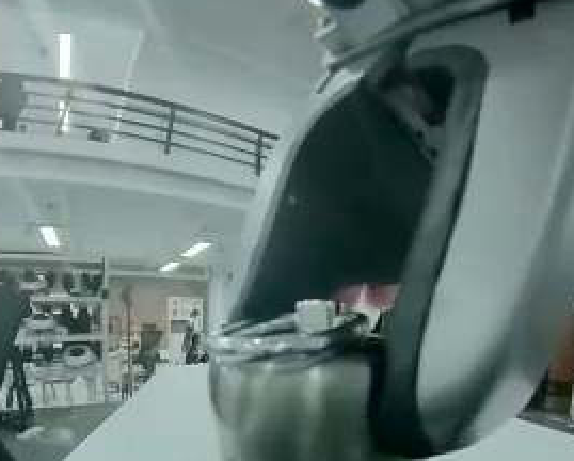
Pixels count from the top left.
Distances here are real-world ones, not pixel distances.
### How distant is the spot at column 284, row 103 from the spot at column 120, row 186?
Approx. 2.60 metres.

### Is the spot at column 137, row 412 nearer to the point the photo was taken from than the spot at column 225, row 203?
Yes.

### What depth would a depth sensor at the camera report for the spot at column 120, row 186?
Approx. 3.37 metres.

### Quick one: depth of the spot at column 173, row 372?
Approx. 0.84 metres.

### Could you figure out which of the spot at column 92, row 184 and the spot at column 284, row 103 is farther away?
The spot at column 284, row 103.

